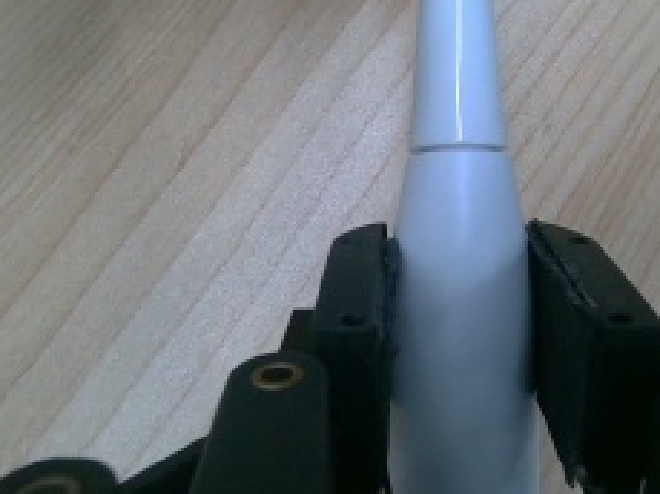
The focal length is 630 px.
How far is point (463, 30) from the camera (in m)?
0.095
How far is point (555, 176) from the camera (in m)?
0.132
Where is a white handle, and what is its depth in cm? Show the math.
Position in the image: (454, 271)
Opposite edges: (400, 241), (526, 241)
Span in the image = 526 - 400 = 126 px
True span ≈ 1.9 cm
Depth = focal length × true span / span in the image = 630 × 1.9 / 126 = 9.5 cm
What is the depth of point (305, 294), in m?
0.127
